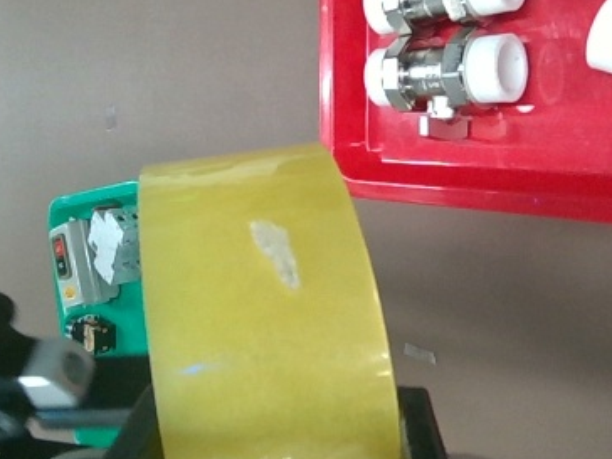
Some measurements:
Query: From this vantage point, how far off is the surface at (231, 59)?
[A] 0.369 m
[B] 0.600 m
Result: B
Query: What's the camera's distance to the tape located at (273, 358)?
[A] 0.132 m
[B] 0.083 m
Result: A
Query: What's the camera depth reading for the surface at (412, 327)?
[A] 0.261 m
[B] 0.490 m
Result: B
